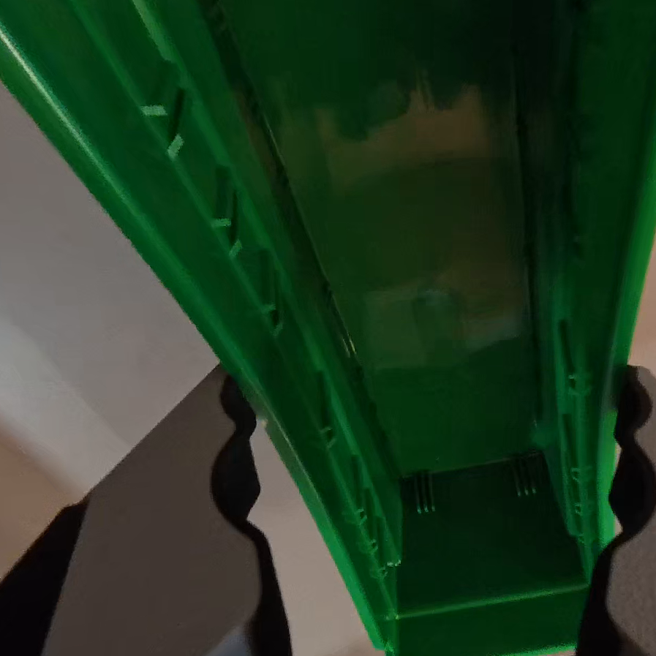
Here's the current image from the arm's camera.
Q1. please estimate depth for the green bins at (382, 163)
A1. Approximately 197 millimeters

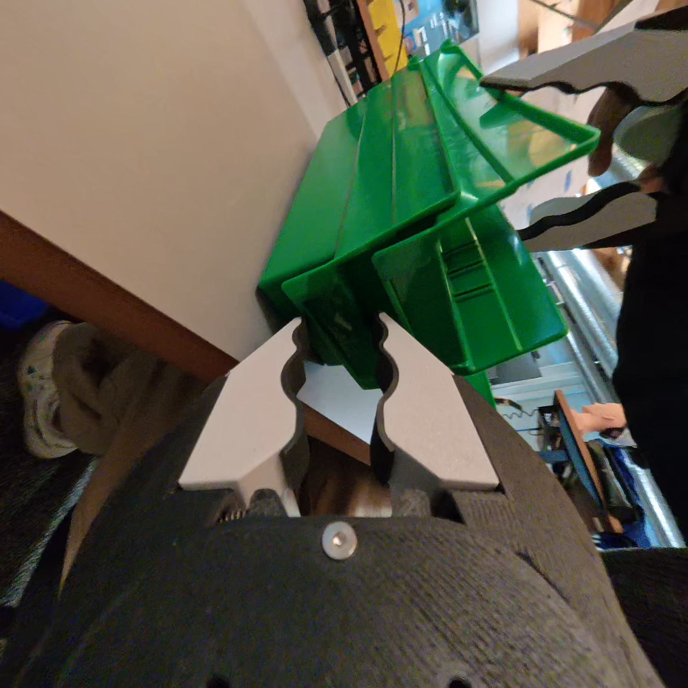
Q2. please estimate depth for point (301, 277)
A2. Approximately 128 millimeters

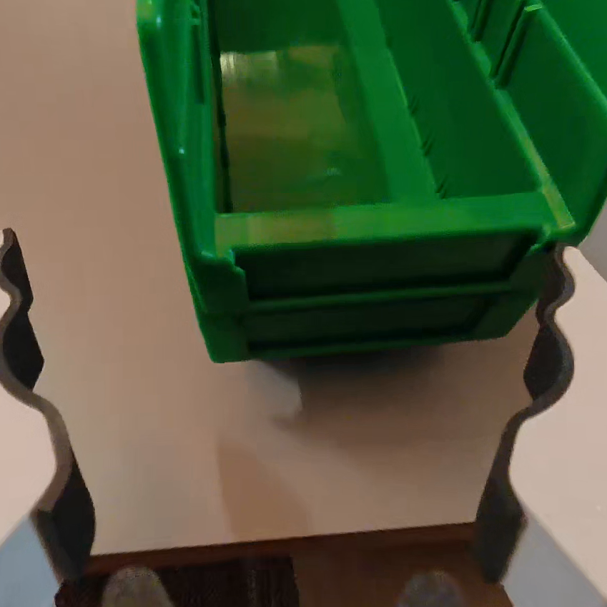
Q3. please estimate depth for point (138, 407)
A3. Approximately 198 millimeters

